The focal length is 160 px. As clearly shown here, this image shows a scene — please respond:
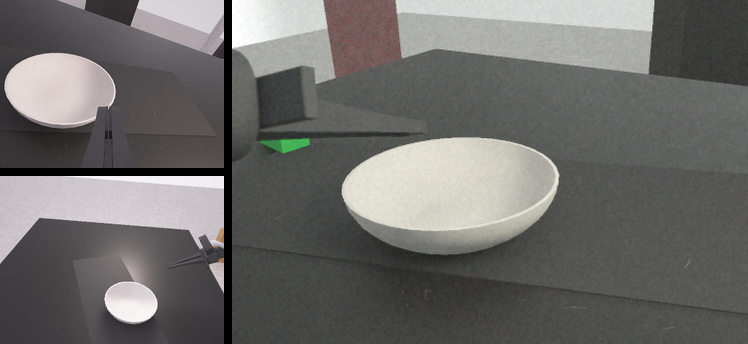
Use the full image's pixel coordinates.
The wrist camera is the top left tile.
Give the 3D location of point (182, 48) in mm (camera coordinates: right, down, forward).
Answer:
(334, -167, 749)

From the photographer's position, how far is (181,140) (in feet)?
1.071

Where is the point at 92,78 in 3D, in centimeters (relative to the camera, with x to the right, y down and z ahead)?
(-4.6, -1.3, 36.4)

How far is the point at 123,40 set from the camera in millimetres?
633

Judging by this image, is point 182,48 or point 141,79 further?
point 182,48

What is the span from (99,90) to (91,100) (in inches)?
1.15

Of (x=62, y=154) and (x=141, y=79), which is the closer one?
(x=62, y=154)

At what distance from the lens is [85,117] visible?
0.287 metres

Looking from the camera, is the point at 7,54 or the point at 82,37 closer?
the point at 7,54

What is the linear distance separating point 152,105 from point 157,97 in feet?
0.125

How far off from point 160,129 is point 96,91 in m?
0.158

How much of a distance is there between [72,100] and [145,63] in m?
0.309

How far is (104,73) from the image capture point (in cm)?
35.1

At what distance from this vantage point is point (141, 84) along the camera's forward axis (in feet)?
1.440

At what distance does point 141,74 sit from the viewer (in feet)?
1.556

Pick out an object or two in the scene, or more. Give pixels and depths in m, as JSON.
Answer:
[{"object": "bowl", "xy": [59, 89], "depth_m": 0.333}]

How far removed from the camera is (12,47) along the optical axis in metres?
0.404

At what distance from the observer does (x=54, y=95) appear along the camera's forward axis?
12.51 inches
